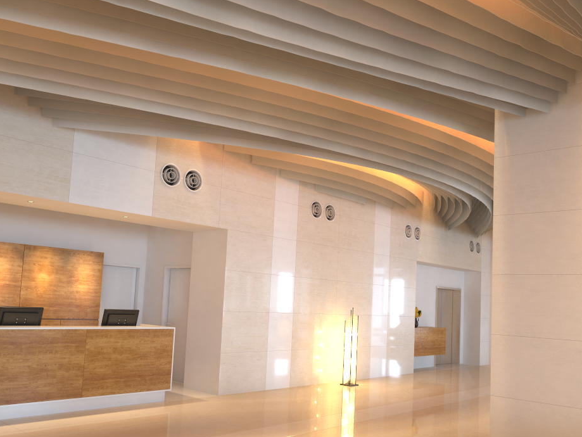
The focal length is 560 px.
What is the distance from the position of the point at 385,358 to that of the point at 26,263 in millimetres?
7282

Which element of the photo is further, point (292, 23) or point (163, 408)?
point (163, 408)

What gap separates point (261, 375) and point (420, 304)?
6.11m

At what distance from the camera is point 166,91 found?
20.1ft

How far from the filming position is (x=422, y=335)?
13.1 metres

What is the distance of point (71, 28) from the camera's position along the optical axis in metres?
4.55

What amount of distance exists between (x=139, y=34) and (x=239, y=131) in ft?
9.17

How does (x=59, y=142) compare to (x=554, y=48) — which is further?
(x=59, y=142)

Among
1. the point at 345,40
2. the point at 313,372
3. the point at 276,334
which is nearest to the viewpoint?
the point at 345,40

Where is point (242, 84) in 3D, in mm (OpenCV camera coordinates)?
(-537, -1494, 6404)

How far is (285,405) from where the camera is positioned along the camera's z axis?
26.3 ft

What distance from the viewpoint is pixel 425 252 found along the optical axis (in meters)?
13.4

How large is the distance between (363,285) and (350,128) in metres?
4.95

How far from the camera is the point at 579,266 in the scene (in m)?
5.28

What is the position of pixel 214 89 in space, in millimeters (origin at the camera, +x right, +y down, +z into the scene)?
(-834, -1400, 6240)

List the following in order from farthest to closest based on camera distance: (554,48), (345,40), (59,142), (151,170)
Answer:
1. (151,170)
2. (59,142)
3. (554,48)
4. (345,40)

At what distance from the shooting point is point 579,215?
5.35 m

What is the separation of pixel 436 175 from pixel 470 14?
430cm

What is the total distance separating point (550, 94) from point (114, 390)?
6258 mm

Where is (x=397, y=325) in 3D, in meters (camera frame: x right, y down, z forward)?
(2.37, 2.39, 12.32)

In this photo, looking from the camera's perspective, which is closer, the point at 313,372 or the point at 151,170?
the point at 151,170

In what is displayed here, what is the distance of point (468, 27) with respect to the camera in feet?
16.0

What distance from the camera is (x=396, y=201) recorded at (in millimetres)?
12082
